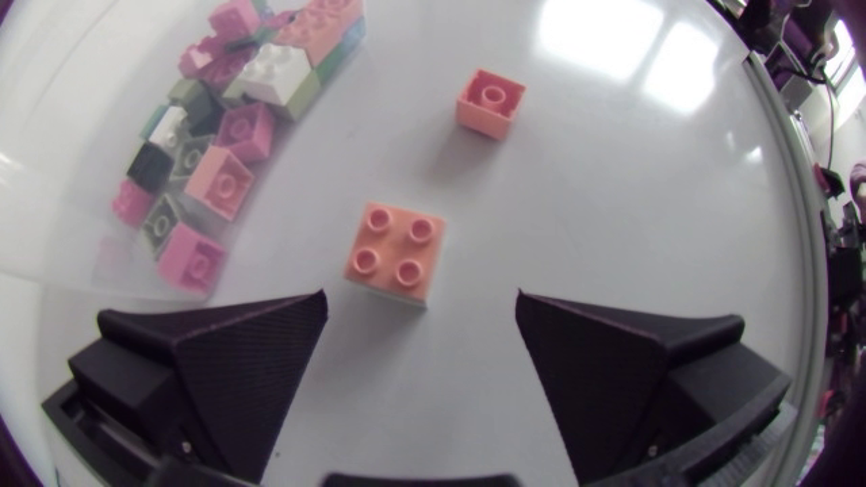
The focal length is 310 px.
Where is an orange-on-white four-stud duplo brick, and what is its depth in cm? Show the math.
Pixel: (397, 253)
Endpoints: (383, 293), (406, 209)
Size in the image = √((406 - 383)² + (293 - 209)²) = 87 px
Actual size ≈ 3.2 cm
Depth = focal length × actual size / size in the image = 310 × 3.2 / 87 = 11.4 cm
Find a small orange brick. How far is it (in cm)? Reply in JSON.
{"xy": [489, 103], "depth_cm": 15.6}
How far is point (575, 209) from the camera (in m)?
0.15
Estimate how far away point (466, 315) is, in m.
0.14
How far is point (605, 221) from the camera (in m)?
0.15
